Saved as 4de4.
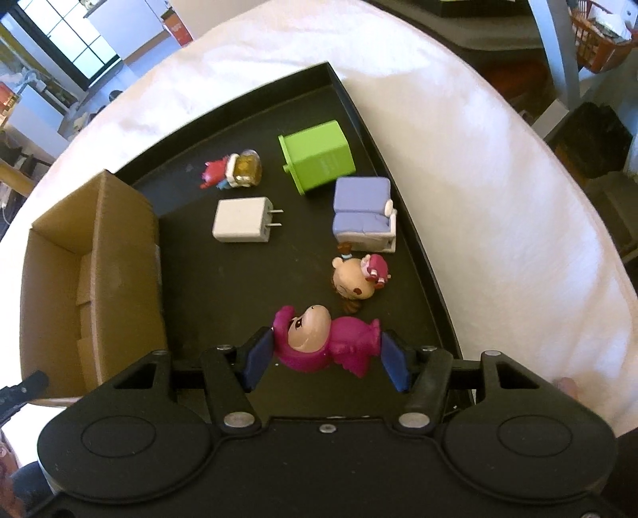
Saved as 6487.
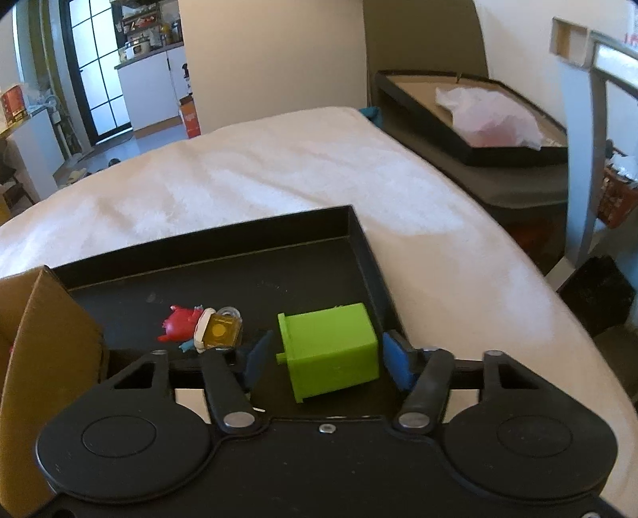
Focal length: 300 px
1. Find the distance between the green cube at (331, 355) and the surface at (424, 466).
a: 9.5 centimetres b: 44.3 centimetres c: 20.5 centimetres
a
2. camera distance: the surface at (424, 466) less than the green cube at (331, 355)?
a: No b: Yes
b
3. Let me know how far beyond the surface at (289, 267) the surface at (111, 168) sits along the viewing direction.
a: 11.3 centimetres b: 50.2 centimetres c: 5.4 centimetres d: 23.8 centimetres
d
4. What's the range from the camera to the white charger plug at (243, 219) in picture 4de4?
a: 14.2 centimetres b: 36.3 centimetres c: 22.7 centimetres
c
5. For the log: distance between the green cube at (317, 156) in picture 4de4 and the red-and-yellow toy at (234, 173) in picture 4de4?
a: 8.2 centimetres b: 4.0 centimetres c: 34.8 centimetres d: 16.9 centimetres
a
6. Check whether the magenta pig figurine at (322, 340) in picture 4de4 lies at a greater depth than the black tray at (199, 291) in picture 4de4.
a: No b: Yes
a
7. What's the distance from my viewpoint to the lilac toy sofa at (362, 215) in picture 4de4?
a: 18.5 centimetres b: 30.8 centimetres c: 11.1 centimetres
a
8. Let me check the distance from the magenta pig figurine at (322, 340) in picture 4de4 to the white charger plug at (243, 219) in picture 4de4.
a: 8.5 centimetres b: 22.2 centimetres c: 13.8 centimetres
c
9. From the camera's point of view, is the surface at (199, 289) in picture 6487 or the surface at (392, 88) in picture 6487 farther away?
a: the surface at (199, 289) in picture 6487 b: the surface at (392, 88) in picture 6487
b
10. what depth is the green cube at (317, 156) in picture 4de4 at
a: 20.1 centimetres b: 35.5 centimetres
a
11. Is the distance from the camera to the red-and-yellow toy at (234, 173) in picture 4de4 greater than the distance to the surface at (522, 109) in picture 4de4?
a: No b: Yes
a
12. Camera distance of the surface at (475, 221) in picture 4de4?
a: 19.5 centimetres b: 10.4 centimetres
a
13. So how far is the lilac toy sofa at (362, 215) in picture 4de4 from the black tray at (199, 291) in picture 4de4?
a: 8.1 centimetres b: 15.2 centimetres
b
